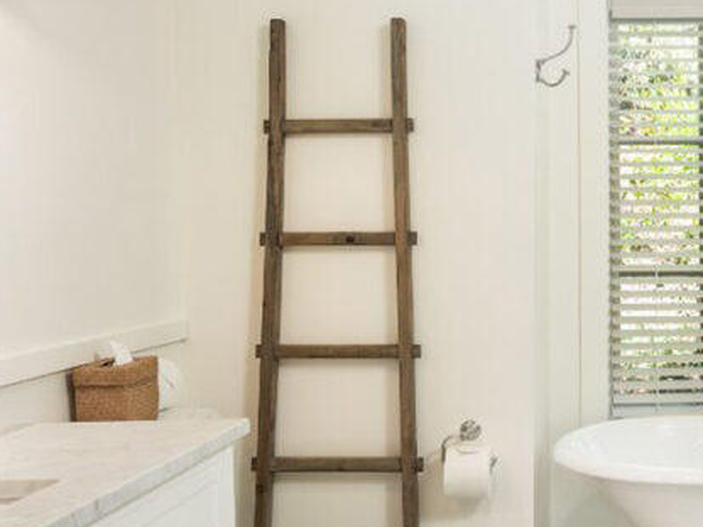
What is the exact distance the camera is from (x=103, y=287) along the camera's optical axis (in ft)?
9.54

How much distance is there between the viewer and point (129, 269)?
3.04 meters

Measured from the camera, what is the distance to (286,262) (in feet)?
10.9

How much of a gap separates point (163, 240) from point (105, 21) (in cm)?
65

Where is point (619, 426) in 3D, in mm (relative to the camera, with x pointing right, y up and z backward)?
(899, -549, -3628)

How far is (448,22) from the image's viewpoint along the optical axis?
3214 millimetres

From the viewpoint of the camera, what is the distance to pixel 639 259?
3.91 m

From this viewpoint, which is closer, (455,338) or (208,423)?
(208,423)

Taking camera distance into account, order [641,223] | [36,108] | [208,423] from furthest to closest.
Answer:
[641,223] → [36,108] → [208,423]

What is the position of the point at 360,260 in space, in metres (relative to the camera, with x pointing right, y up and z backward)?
(0.03, 0.01, -3.28)

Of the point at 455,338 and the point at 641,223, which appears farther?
the point at 641,223

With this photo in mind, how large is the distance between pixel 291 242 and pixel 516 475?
95 centimetres

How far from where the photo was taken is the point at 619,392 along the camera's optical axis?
3939 millimetres

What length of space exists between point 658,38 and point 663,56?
0.07m

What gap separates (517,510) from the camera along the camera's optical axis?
10.6 ft

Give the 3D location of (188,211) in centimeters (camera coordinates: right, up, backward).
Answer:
(-47, 16, -337)

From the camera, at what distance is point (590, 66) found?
390 cm

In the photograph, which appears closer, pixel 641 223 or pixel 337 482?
pixel 337 482

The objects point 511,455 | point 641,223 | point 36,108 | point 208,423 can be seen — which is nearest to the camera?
point 208,423

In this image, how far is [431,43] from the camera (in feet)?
10.6

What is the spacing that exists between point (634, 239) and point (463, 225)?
0.97 metres

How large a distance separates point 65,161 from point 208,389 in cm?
94

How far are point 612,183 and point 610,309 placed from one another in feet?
1.53
